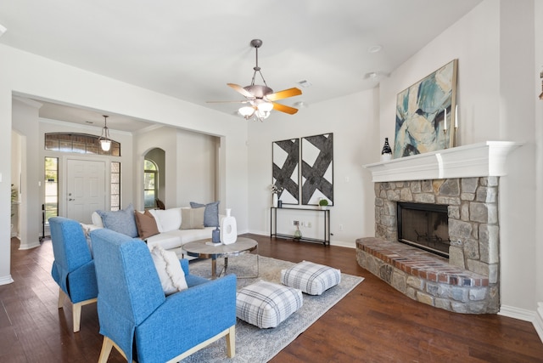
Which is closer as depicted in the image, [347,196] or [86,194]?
[347,196]

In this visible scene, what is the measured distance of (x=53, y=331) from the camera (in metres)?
2.18

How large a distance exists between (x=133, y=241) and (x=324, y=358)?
4.91 ft

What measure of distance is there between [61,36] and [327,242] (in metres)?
5.10

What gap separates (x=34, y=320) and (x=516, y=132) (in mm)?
4625

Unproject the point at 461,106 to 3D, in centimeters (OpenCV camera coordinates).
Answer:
(203, -80, 282)

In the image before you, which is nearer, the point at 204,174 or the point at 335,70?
the point at 335,70

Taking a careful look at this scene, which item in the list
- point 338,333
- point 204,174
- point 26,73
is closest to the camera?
point 338,333

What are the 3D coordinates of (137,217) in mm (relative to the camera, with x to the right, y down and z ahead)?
(-2059, 549, 4070)

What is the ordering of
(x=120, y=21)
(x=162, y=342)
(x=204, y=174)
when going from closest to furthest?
1. (x=162, y=342)
2. (x=120, y=21)
3. (x=204, y=174)

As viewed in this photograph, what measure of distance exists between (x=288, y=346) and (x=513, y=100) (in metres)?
2.85

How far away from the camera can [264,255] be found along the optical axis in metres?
4.50

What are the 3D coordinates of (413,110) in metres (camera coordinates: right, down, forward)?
(1.91, -0.96, 3.55)

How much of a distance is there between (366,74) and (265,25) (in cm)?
204

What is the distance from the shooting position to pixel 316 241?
5434mm

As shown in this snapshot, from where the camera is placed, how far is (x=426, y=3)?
2604 mm

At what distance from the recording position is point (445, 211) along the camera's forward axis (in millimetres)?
3078

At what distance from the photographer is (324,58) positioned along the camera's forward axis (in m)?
3.62

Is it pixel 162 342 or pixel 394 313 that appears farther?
pixel 394 313

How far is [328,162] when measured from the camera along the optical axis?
532cm

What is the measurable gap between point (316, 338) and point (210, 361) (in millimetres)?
818

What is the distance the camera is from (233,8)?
103 inches

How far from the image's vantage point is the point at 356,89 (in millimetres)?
4828
